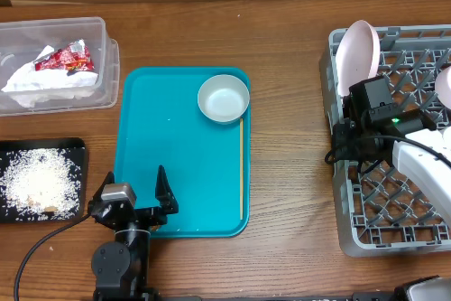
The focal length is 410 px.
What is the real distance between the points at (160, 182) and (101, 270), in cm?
18.1
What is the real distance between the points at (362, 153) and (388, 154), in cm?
12.5
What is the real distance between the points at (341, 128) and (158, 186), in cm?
34.8
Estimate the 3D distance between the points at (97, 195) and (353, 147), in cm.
46.0
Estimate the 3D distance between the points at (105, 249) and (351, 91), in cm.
45.8
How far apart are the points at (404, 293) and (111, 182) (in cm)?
55.1
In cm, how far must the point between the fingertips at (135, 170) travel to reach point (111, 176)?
4.8
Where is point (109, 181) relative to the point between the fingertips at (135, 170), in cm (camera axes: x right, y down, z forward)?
-4.6, 1.9, -0.6
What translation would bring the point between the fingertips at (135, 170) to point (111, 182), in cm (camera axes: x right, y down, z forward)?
-4.6, 2.2, 0.2
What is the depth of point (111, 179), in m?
0.76
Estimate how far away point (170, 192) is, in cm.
74.3
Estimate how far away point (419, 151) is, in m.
0.54
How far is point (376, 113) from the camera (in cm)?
65.1
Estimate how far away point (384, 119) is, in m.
0.60
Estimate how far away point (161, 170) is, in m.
0.74
